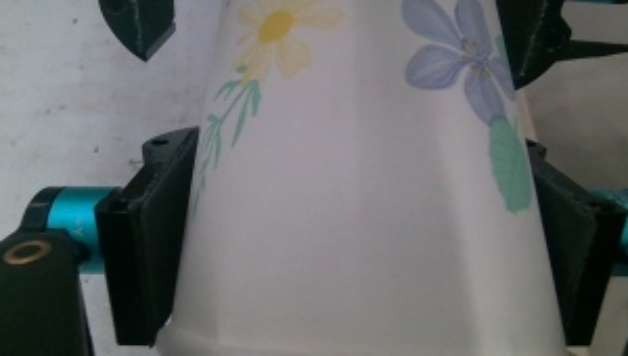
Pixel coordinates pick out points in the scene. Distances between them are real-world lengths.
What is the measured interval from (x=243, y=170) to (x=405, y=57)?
2.6 cm

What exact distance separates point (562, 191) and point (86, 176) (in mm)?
179

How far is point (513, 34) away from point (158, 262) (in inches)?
3.36

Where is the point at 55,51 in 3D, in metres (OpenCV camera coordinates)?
(-0.122, -0.060, 0.206)

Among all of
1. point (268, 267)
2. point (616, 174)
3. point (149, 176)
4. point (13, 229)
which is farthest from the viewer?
point (616, 174)

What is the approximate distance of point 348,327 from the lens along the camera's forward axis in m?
0.06

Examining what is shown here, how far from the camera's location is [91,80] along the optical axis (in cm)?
20.2

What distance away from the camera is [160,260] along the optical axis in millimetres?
78

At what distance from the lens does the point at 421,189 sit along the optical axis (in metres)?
0.06

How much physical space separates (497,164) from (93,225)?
6.3cm

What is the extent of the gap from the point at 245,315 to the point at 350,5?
4.3 centimetres

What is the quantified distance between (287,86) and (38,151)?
0.18 metres

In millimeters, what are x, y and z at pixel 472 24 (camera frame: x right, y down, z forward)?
(23, -23, 66)

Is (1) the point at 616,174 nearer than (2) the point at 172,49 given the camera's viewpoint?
No

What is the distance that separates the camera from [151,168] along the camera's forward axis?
0.08 meters

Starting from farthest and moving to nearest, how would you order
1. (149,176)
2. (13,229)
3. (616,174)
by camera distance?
(616,174)
(13,229)
(149,176)

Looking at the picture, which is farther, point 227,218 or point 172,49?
point 172,49

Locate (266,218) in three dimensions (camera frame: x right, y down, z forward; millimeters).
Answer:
(-6, 5, 59)

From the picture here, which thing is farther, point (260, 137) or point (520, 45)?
point (520, 45)

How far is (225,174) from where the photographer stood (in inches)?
2.48

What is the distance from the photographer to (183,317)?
0.205ft

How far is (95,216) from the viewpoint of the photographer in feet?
0.23

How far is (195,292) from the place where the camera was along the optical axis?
6.2 cm
